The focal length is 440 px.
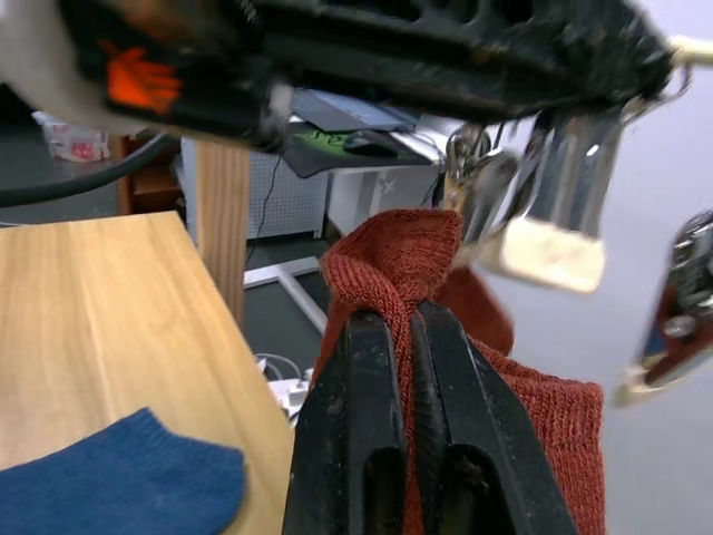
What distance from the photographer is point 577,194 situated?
88 mm

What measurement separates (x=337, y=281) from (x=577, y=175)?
5.4 centimetres

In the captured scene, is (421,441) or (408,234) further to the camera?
(408,234)

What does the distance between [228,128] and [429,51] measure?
0.04m

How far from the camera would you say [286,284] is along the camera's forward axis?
4.653 ft

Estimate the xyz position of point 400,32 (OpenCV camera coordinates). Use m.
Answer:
(0.007, -0.039, 0.073)

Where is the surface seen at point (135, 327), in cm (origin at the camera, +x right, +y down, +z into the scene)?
(-17.7, 5.2, 34.3)

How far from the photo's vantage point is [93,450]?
9.83 inches

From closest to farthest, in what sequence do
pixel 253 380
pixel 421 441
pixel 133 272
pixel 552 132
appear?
1. pixel 421 441
2. pixel 552 132
3. pixel 253 380
4. pixel 133 272

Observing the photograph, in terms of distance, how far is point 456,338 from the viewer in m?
0.08

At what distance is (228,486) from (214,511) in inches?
0.58

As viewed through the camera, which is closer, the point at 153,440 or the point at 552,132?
the point at 552,132

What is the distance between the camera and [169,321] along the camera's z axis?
0.35 m

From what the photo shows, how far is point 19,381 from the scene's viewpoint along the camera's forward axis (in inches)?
11.22

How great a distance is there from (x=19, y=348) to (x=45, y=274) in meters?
0.09

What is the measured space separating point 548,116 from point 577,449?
6.9 cm

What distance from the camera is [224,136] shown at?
73 mm

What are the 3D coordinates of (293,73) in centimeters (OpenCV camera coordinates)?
(-1.2, -3.5, 8.0)

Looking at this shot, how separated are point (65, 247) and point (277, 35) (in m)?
0.43

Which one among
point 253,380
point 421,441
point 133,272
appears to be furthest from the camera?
point 133,272

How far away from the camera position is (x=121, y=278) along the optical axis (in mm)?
388

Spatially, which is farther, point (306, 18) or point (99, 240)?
point (99, 240)

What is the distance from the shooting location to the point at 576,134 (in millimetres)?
88
